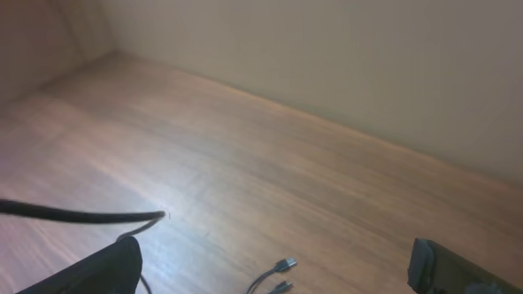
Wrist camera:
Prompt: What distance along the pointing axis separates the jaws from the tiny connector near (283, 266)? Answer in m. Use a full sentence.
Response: The forward offset of the tiny connector near (283, 266) from the gripper's fingertips along the approach axis is 0.257 m.

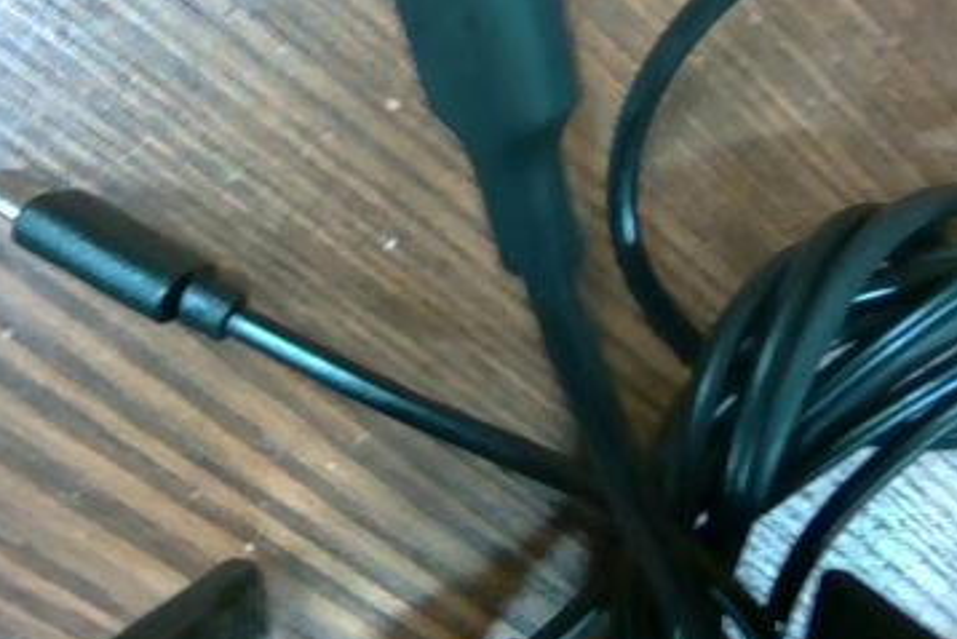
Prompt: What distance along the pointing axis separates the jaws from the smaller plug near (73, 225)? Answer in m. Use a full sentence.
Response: The forward offset of the smaller plug near (73, 225) from the gripper's fingertips along the approach axis is 0.006 m.

